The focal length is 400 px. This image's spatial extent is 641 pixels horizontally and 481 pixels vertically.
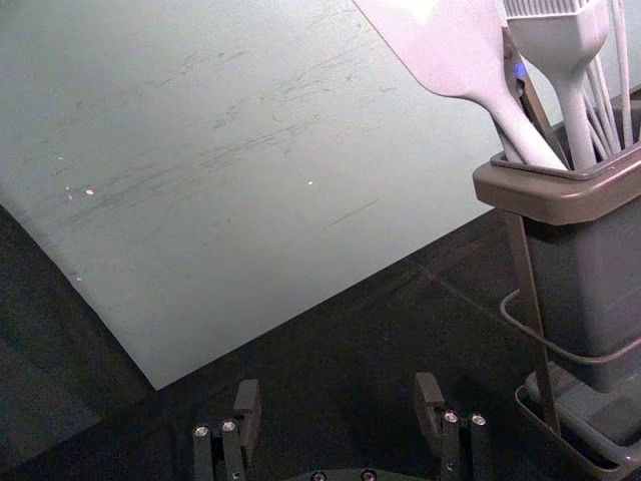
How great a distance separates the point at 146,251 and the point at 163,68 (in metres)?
0.282

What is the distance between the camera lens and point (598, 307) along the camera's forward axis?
0.255 m

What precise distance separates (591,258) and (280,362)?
44.3 centimetres

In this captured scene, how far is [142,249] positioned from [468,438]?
0.597m

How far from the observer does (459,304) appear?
56.1 cm

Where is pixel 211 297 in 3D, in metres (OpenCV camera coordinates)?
(-0.194, 0.110, 0.694)

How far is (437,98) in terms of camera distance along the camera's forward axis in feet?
2.458

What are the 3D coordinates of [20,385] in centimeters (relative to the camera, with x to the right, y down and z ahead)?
(-46.4, 23.2, 60.2)

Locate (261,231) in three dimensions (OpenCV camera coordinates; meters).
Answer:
(-0.106, -0.005, 0.694)

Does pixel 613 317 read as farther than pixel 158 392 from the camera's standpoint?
No

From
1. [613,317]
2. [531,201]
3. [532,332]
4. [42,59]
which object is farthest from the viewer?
[42,59]

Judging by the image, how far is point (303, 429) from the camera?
18.62 inches

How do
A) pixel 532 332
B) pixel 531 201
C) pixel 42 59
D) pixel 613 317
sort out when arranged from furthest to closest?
1. pixel 42 59
2. pixel 532 332
3. pixel 613 317
4. pixel 531 201

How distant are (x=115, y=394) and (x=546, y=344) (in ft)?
2.137

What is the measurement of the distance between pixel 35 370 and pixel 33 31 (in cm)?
48.7

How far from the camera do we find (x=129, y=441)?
1.790 feet

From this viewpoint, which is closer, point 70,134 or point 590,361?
point 590,361

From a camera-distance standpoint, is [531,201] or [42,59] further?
[42,59]

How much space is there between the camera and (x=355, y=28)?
2.165 ft

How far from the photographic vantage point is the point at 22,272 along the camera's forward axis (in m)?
0.559

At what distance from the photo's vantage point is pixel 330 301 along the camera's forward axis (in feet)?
2.147

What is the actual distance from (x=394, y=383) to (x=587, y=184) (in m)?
0.358

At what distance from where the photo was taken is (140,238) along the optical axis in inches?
24.71
